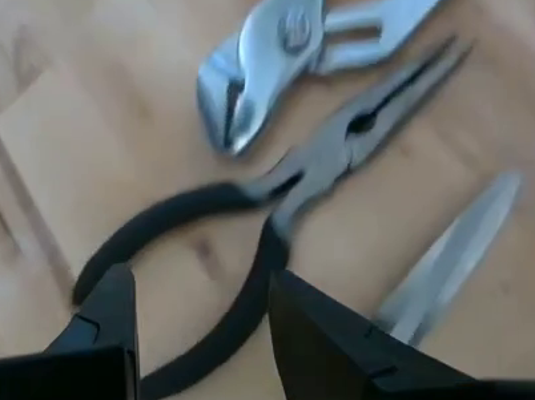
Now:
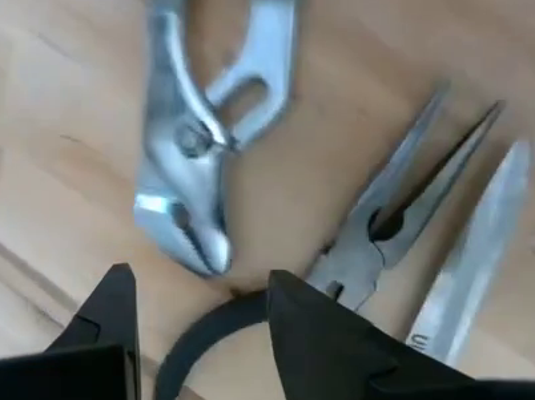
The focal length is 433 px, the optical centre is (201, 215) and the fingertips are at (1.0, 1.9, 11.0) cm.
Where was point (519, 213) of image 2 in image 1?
[496, 237]
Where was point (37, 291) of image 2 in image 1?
[10, 199]
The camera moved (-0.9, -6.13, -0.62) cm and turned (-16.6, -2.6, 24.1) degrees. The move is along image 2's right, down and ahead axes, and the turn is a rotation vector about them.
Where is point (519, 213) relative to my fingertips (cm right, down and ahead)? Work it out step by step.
Same point in image 1: (496, 237)
Lens distortion: small
Corrected for the turn = (496, 237) rotated by (16.6, 2.6, -24.1) degrees = (502, -31)
Disparity in y = -31 - 213 = -244 px
Pixels from centre = -31 - 215 = -246 px
Depth = (focal length × move down - pixels from centre × move ahead) / disparity = (433 × (-6.13) - (-246) × (-0.62)) / (-244) = (-2654.29 - 152.52) / (-244) = -2806.81 / (-244) = 11.5 cm
Right of the camera ≈ 8.6 cm
Down from the camera ≈ -0.1 cm
From the fingertips = (right, down, depth) - fingertips = (8.6, -0.1, 11.5) - (1.0, 1.9, 11.0) = (7.6, -2.0, 0.5) cm
Would closing now pinch that exact spot? no
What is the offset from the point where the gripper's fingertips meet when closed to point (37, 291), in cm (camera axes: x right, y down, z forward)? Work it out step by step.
Same point in image 1: (10, 199)
Lens distortion: small
Corrected for the turn = (10, 199) rotated by (16.6, 2.6, -24.1) degrees = (12, 152)
Disparity in y = 152 - 291 = -139 px
Pixels from centre = 152 - 215 = -63 px
Depth = (focal length × move down - pixels from centre × move ahead) / disparity = (433 × (-6.13) - (-63) × (-0.62)) / (-139) = (-2654.29 - 39.06) / (-139) = -2693.35 / (-139) = 19.4 cm
Right of the camera = (x - centre x) × depth / focal length = (37 - 201) × 19.4 / 433 = -7.3 cm
Down from the camera = (y - centre y) × depth / focal length = (291 - 215) × 19.4 / 433 = 3.4 cm
From the fingertips = (right, down, depth) - fingertips = (-7.3, 3.4, 19.4) - (1.0, 1.9, 11.0) = (-8.3, 1.5, 8.4) cm
Would closing now pinch that exact spot? no
